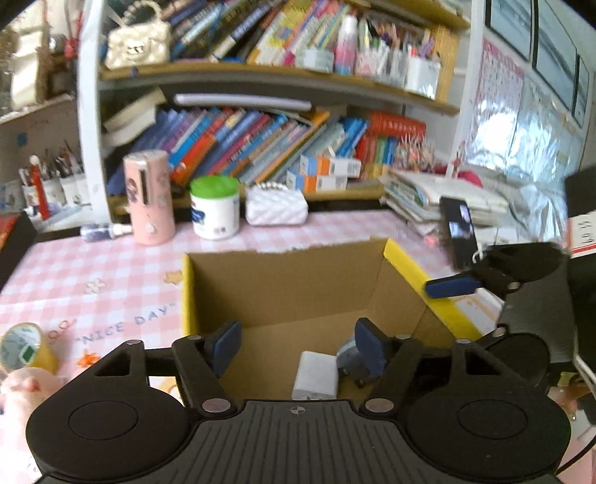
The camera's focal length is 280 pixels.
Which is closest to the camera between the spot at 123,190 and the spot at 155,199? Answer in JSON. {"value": "spot at 155,199"}
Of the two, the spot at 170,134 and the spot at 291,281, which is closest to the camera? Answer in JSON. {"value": "spot at 291,281"}
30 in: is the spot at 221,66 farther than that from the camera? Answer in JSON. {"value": false}
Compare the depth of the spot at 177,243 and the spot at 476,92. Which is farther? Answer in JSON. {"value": "spot at 476,92"}
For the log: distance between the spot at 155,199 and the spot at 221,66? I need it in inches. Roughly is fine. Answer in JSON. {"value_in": 11}
